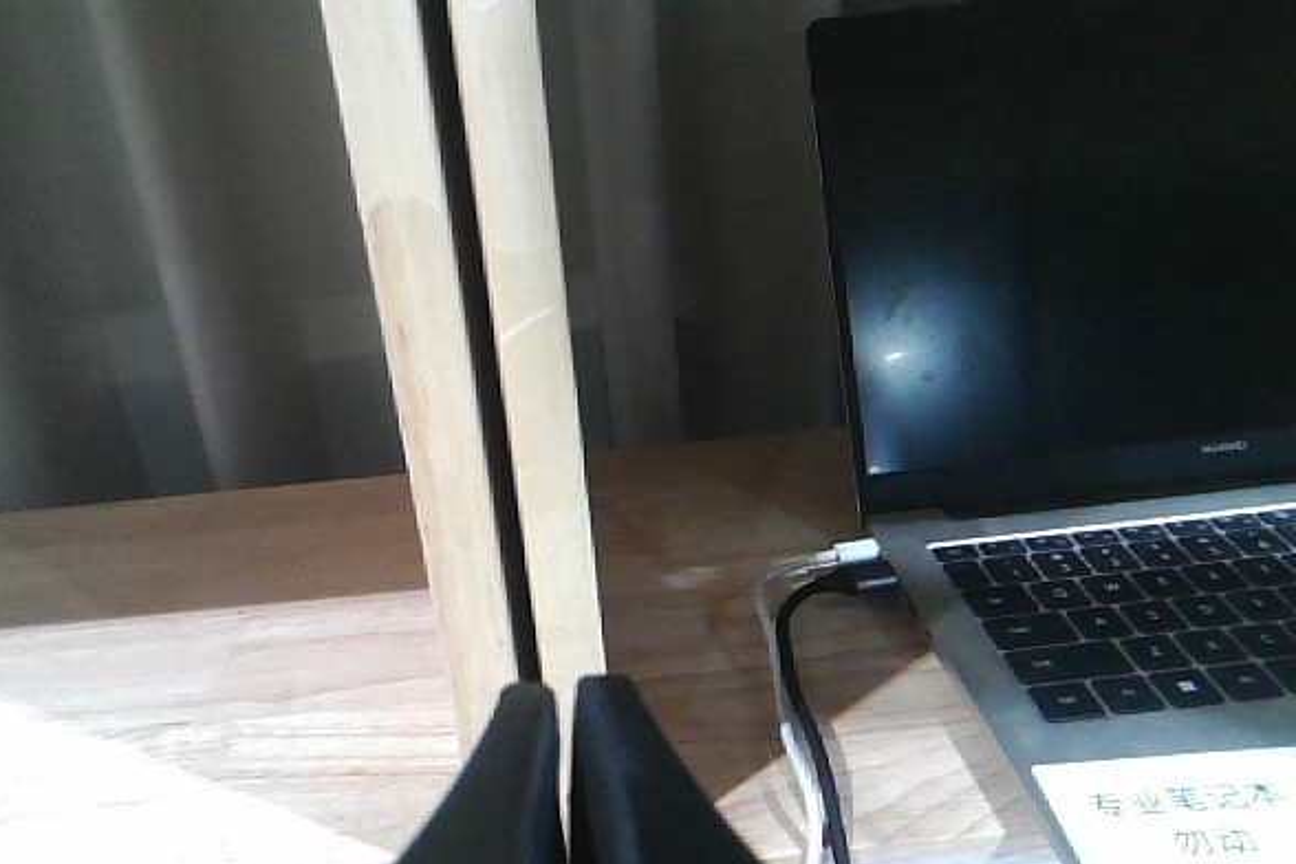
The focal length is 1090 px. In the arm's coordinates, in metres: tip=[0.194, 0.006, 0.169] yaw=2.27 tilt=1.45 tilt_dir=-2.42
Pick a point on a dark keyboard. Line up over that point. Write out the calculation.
Dark keyboard: pixel (1156, 616)
Where the gripper would land: below the picture
Offset right in the picture ≈ 0.191 m
Offset up in the picture ≈ 0.222 m
Picture right, in the arm's axes = (cos(yaw), sin(yaw)) = (cos(2.27), sin(2.27)) = (-0.644, 0.765)
Picture up, in the arm's axes = (-sin(yaw), cos(yaw)) = (-0.765, -0.644)
Move = offset right × picture right + offset up × picture up = 0.191 × (-0.644, 0.765) + 0.222 × (-0.765, -0.644) = (-0.293, 0.003) m
Goal = tip + move = (0.194, 0.006) + (-0.293, 0.003) = (-0.099, 0.009) m
Length of the move = √((-0.293)² + 0.003²) = 0.293 m
Lined up to begin with (within 0.02 m)? 0.293 ≥ 0.02, so no
